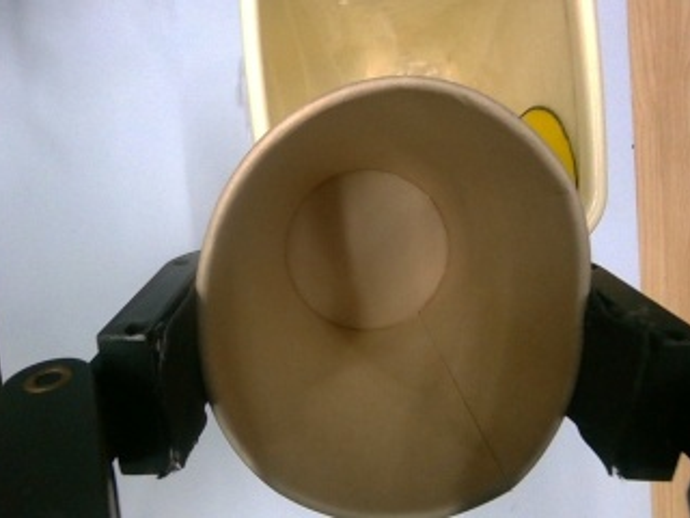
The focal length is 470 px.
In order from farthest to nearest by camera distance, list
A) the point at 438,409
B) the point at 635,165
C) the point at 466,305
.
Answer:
1. the point at 635,165
2. the point at 466,305
3. the point at 438,409

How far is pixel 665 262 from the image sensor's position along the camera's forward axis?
1.325 ft

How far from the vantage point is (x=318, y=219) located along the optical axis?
147 mm

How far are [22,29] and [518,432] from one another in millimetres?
407

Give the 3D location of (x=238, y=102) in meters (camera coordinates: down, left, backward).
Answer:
(-0.116, 0.079, -0.345)

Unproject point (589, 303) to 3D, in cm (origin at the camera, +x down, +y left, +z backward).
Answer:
(0.8, -4.2, -8.2)

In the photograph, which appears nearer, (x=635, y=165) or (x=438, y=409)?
(x=438, y=409)

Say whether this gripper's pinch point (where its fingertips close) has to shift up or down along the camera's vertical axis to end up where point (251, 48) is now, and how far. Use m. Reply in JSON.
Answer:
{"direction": "up", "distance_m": 0.099}

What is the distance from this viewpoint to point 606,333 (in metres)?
0.078

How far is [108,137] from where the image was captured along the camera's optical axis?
1.108 feet

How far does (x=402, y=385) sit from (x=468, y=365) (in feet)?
0.061

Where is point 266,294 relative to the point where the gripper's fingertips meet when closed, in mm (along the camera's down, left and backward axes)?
(3, 25, -6)

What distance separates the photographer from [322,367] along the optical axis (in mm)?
124

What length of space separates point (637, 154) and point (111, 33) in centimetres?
42.0

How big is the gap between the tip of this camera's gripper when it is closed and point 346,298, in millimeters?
46

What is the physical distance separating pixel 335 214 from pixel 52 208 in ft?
0.938

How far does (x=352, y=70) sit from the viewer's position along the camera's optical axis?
0.332m

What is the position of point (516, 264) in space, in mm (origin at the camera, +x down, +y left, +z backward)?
(1, -35, -98)

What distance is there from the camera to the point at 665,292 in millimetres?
406

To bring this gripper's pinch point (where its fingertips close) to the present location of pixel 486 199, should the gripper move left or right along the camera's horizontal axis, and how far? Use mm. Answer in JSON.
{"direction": "right", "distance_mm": 25}

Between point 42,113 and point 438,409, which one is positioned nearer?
point 438,409

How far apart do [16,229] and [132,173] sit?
0.311 feet

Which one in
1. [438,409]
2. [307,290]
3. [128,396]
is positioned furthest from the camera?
[307,290]

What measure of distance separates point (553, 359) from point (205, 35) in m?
0.342

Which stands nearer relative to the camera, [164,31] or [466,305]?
[466,305]

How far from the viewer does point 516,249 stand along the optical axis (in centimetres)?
9.7

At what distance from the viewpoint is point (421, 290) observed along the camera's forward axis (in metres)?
0.155
